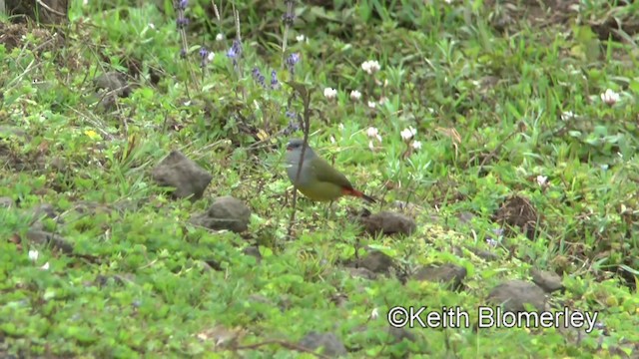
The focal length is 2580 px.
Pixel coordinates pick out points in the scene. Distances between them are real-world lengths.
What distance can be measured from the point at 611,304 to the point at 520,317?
140 cm

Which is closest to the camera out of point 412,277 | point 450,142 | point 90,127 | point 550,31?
point 412,277

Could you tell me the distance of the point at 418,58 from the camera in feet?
61.3

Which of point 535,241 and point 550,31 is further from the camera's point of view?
point 550,31

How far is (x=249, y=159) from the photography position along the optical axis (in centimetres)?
1400

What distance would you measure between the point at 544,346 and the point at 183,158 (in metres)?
2.55

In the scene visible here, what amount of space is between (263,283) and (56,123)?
9.67 feet

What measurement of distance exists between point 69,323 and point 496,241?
4.56m

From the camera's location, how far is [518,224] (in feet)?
47.0

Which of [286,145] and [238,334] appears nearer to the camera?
[238,334]

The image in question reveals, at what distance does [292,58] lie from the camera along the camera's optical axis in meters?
15.2

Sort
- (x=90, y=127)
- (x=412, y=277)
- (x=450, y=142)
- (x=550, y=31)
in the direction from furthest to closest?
(x=550, y=31)
(x=450, y=142)
(x=90, y=127)
(x=412, y=277)

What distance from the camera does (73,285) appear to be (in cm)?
972

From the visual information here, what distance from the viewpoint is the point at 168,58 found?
16.2 m

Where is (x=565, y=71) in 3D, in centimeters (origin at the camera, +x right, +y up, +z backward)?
(171, 75, -1792)

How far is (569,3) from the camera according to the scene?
19734 mm

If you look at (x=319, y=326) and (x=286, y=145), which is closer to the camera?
(x=319, y=326)

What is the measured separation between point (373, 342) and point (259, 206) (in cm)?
299

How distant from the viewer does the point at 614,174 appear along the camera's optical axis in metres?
15.4

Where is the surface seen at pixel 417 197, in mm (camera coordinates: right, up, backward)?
(544, -102, -14305)

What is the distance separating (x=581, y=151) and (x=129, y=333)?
24.7 ft

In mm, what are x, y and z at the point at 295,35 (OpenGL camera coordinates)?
(-182, 1071, -19187)

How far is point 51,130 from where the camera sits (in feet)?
42.5
